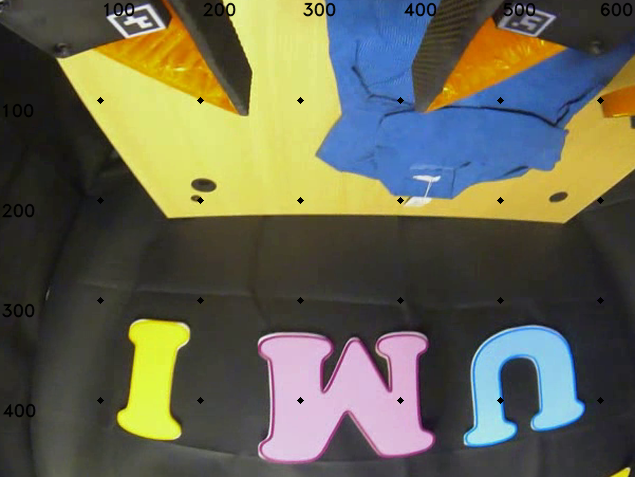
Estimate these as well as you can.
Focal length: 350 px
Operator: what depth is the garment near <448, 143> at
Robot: ~20.9 inches
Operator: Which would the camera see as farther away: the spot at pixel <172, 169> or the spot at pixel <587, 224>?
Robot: the spot at pixel <587, 224>
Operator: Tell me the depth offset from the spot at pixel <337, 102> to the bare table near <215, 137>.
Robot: ~3.1 inches
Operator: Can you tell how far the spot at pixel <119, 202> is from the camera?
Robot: ~33.3 inches
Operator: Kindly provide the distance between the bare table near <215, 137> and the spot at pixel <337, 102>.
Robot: ~8.9 inches
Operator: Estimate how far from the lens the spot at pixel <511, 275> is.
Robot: ~29.3 inches
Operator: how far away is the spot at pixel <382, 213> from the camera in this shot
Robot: ~32.8 inches
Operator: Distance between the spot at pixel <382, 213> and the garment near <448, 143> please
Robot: ~13.0 inches
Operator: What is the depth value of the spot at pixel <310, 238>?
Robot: ~31.4 inches
